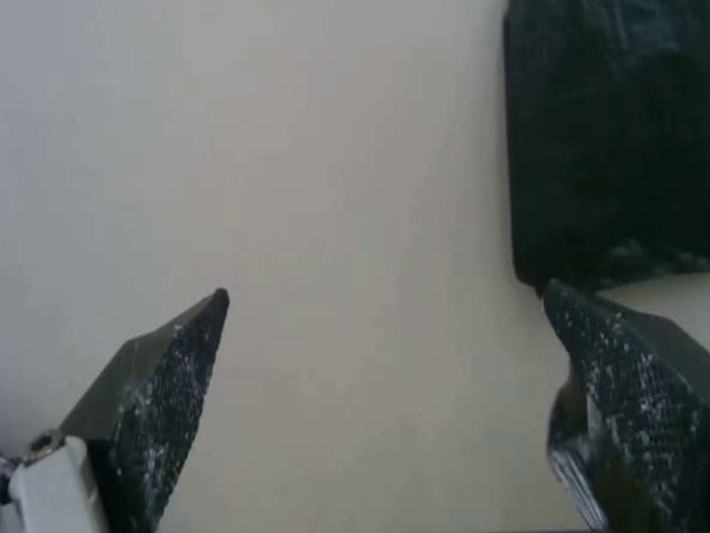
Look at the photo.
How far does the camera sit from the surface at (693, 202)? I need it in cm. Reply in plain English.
In camera coordinates, the surface at (693, 202) has a depth of 42.2 centimetres.
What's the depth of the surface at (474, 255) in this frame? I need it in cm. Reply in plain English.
In this image, the depth of the surface at (474, 255) is roughly 51.4 centimetres.
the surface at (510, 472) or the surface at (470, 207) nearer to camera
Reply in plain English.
Between the surface at (510, 472) and the surface at (470, 207), the one that comes first in depth is the surface at (470, 207).
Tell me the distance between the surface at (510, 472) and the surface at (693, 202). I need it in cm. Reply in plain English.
The surface at (693, 202) lies at a distance from the surface at (510, 472) of about 35.3 centimetres.
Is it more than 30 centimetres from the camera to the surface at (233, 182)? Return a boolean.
true
